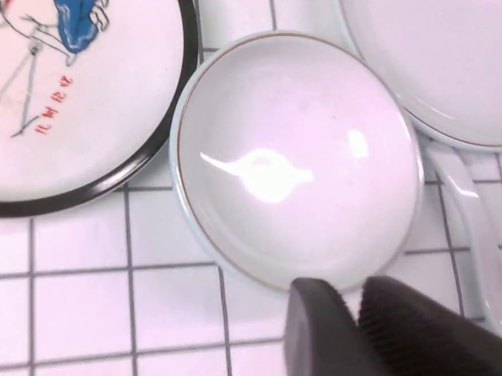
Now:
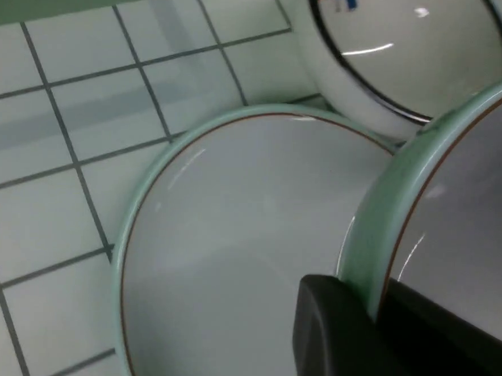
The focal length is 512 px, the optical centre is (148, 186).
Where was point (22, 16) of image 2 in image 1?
out of view
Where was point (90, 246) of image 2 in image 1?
out of view
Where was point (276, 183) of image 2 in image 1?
out of view
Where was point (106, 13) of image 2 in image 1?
out of view
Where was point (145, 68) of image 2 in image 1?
out of view
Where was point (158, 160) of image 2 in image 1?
out of view
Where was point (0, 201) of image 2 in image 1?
out of view
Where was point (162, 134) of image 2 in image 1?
out of view
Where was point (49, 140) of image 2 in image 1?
out of view
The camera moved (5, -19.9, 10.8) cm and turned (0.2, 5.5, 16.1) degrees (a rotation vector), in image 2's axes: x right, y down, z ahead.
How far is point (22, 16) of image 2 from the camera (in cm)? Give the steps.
In image 1: out of view, so can't triangulate
Estimated depth ~ 24.1 cm
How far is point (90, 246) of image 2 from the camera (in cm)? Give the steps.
In image 1: out of view, so can't triangulate
Estimated depth ~ 21.5 cm
